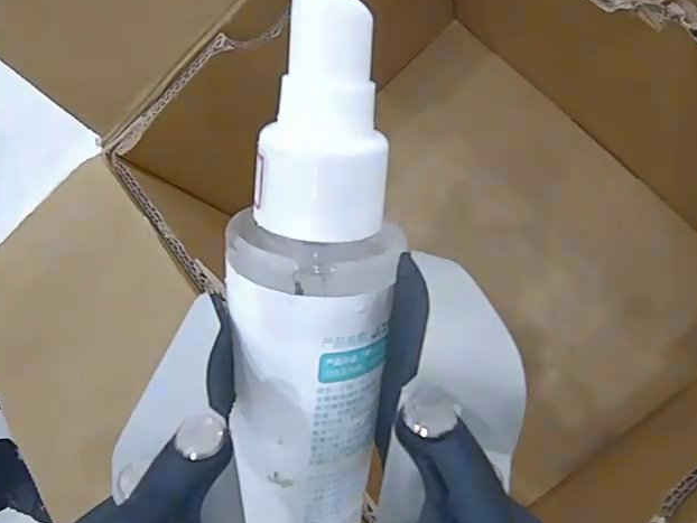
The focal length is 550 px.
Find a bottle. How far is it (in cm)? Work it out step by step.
Location: (314, 251)
Edges: (226, 280), (395, 280)
Span in pixels = 395 - 226 = 169 px
Actual span ≈ 3.2 cm
Depth = focal length · actual span / span in pixels = 550 · 3.2 / 169 = 10.4 cm
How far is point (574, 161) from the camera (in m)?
0.357
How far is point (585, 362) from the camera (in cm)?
33.9
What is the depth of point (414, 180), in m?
0.393
